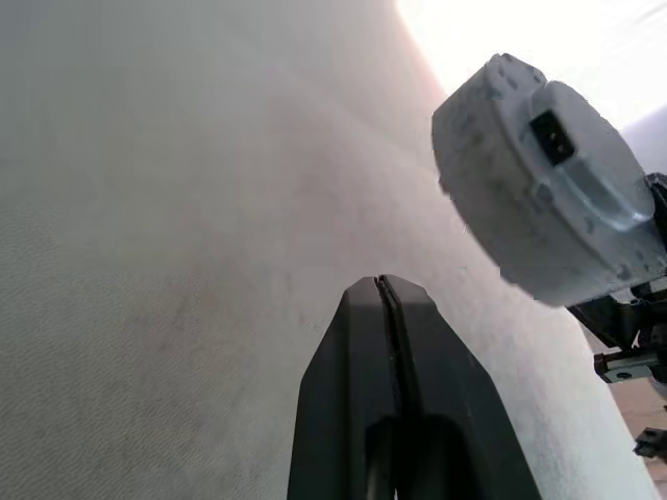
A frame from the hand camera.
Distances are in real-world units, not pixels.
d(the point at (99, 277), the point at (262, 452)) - 0.070 meters
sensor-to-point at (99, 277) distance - 0.111 meters
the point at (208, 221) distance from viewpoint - 0.149 meters
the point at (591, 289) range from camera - 0.106 meters
